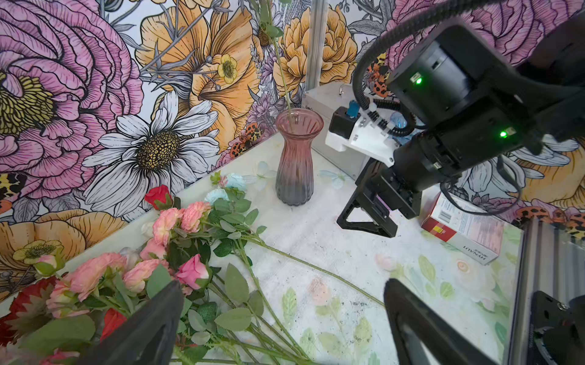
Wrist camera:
> The pink-to-grey vase located at [295, 158] right of the gripper?
yep
> find the forward offset of the pink-to-grey vase located at [295, 158] from the fingertips along the tool axis
Answer in centimetres.
35.6 cm
